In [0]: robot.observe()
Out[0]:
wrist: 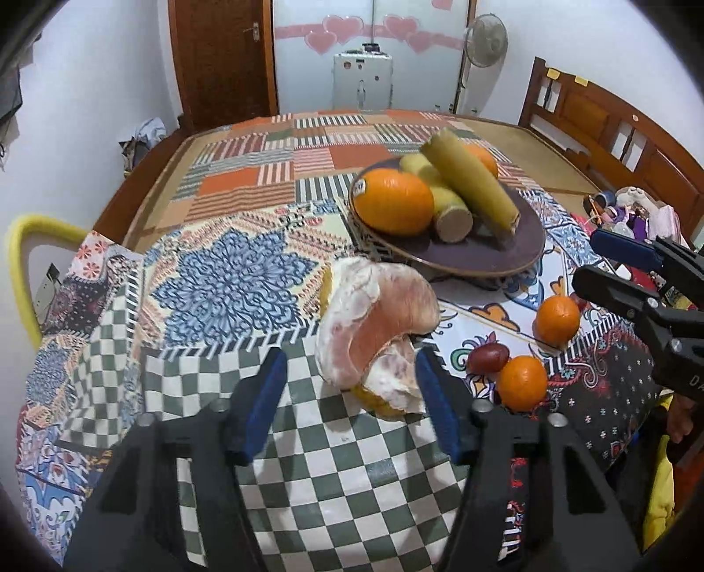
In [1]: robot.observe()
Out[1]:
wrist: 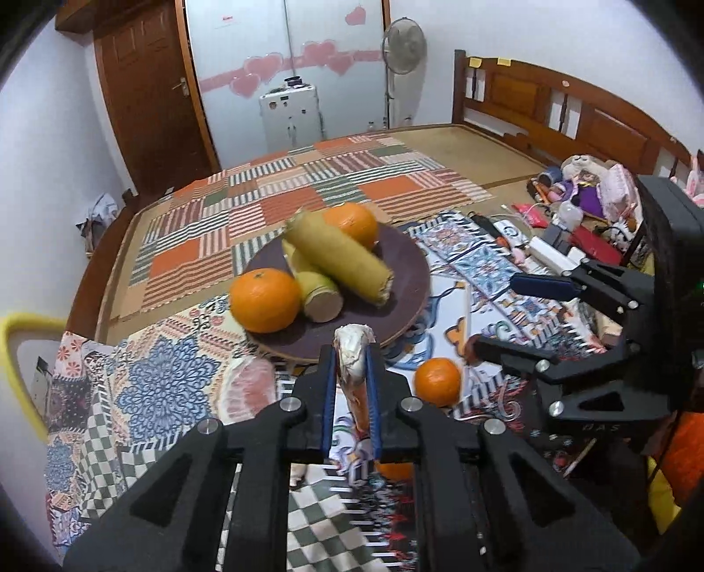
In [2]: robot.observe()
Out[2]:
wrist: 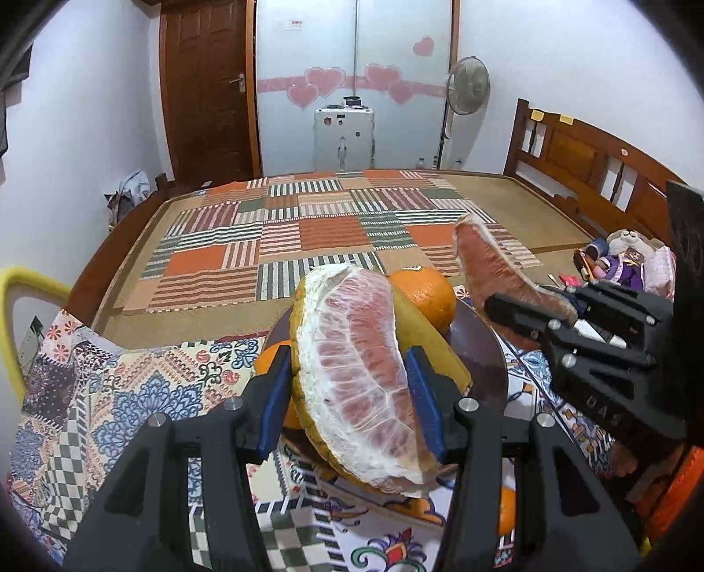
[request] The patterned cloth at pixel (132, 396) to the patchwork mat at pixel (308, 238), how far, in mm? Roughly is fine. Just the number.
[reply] 601
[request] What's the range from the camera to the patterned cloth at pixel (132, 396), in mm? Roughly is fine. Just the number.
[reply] 176
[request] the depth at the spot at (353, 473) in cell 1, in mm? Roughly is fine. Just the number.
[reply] 158
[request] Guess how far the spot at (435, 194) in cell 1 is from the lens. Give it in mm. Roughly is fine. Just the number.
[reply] 773
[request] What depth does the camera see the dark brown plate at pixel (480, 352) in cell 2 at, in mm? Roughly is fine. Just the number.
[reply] 209
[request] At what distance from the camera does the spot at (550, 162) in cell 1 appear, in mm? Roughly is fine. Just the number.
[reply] 961
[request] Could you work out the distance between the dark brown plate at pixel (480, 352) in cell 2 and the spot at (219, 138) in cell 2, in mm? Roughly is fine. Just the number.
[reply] 2642
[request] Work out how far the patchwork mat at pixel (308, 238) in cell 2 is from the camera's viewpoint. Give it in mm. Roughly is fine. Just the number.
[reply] 724
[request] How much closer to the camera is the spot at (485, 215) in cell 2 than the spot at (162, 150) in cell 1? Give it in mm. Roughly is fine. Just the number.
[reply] 927
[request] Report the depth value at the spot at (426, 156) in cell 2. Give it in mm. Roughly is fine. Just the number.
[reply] 2012
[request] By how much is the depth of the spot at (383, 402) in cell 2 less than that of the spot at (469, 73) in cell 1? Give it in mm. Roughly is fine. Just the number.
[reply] 1023
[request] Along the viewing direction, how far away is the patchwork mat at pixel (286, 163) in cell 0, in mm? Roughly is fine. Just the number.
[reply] 713
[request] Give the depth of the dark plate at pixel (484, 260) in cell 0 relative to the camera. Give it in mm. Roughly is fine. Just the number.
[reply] 204
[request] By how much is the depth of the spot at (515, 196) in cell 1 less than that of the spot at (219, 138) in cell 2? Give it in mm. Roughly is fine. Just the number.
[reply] 1245
